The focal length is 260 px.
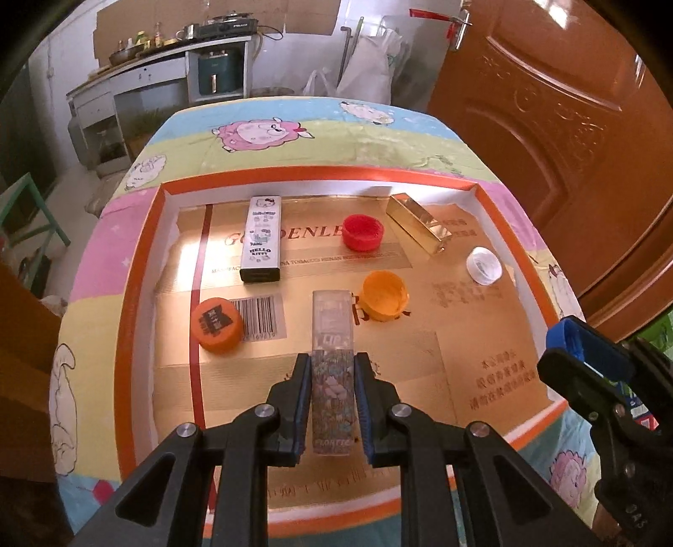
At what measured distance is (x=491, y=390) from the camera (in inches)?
5.78

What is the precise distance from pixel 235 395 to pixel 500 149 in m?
0.785

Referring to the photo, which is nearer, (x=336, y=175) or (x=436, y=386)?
(x=436, y=386)

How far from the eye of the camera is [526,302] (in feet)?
0.596

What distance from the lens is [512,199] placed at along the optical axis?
0.301 meters

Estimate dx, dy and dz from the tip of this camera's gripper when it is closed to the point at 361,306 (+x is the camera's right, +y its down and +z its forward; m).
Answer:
(0.017, -0.028, 0.026)

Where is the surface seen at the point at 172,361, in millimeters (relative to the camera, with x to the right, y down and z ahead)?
(-95, 39, 127)

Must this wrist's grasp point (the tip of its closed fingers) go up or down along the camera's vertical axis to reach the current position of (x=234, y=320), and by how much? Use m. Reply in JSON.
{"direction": "up", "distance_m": 0.021}

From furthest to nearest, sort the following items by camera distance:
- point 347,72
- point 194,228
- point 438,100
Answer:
point 347,72, point 438,100, point 194,228

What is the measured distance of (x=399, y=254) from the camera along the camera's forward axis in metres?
0.187

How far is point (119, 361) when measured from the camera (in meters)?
0.096

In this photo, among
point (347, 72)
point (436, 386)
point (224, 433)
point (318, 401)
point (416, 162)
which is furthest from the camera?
point (347, 72)

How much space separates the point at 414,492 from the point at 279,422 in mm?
49

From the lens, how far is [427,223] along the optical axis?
0.617ft

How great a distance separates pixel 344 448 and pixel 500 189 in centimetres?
39.0

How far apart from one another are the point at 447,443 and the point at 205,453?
0.252 feet

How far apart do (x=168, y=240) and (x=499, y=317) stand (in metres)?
0.266

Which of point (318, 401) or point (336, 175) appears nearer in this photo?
point (318, 401)

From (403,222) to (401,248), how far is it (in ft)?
0.087

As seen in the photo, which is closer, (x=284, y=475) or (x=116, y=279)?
(x=284, y=475)

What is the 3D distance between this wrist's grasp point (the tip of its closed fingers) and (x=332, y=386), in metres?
0.022

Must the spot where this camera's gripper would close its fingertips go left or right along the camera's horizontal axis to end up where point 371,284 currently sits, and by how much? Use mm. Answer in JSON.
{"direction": "right", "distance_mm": 23}

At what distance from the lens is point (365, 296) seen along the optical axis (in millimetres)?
151

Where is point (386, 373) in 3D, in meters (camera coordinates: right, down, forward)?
(0.030, 0.046, 0.143)

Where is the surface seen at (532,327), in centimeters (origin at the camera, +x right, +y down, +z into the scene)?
(17.2, 2.9, 17.5)

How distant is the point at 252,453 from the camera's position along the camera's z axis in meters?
0.060

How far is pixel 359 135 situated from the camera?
29.9 cm
